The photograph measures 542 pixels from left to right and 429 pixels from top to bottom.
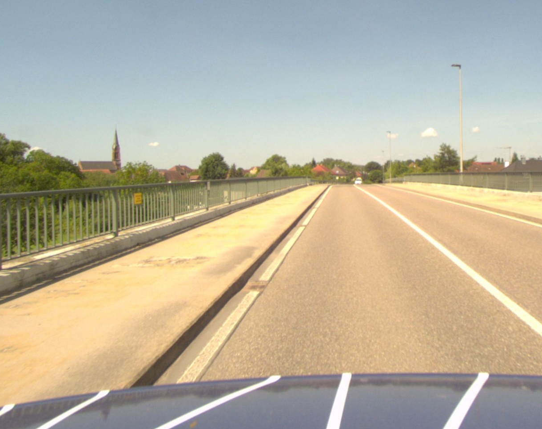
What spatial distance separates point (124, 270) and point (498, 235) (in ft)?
25.8

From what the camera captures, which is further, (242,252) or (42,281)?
(242,252)

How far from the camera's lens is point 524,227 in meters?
9.68

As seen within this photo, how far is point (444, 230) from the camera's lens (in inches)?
396

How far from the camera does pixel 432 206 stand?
16.6 m

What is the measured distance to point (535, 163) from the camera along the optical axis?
196 feet

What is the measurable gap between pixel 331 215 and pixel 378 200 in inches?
297

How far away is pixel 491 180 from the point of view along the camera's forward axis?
19409 mm

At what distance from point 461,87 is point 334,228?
1908cm

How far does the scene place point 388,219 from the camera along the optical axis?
13013 mm

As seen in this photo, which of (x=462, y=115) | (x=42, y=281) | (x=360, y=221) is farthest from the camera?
(x=462, y=115)

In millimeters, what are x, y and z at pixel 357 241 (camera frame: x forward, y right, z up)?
(9200, 2030, -631)

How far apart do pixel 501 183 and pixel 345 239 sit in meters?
13.0

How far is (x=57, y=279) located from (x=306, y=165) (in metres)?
65.5

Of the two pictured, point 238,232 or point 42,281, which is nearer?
point 42,281

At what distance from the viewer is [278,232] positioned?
10.5m

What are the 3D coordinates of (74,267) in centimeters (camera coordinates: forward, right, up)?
(671, -278, -73)

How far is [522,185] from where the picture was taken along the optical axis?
15796 millimetres

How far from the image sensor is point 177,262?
7.58 metres

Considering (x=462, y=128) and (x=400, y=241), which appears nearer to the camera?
(x=400, y=241)

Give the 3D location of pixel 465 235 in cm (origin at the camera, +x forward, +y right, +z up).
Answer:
(912, 469, -54)

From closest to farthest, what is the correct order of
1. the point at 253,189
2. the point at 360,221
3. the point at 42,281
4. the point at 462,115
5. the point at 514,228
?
the point at 42,281 → the point at 514,228 → the point at 360,221 → the point at 253,189 → the point at 462,115

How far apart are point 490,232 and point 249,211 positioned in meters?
9.02
